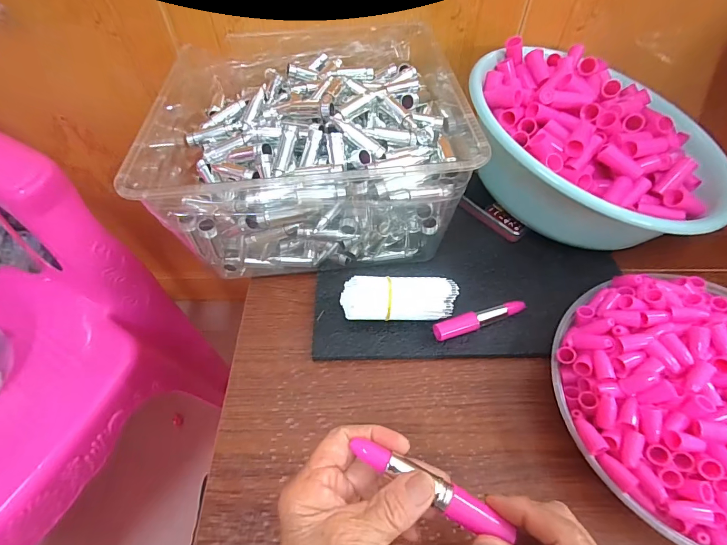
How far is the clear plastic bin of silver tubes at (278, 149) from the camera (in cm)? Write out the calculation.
Endpoints: (114, 177), (489, 149)
Actual span ≈ 45.2 cm
Span in pixels = √((489 - 114)² + (177 - 149)²) = 376 px
Focal length ≈ 380 px
Distance = focal length · actual span / span in pixels = 380 · 45.2 / 376 = 45.7 cm
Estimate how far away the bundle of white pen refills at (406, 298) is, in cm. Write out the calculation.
Endpoints: (340, 297), (456, 299)
Actual span ≈ 11.6 cm
Span in pixels = √((456 - 340)² + (299 - 297)²) = 116 px
Distance = focal length · actual span / span in pixels = 380 · 11.6 / 116 = 38.0 cm
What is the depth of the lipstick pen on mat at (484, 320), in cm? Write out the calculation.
Endpoints: (433, 334), (525, 303)
Actual span ≈ 9.7 cm
Span in pixels = √((525 - 433)² + (334 - 303)²) = 97 px
Distance = focal length · actual span / span in pixels = 380 · 9.7 / 97 = 38.0 cm
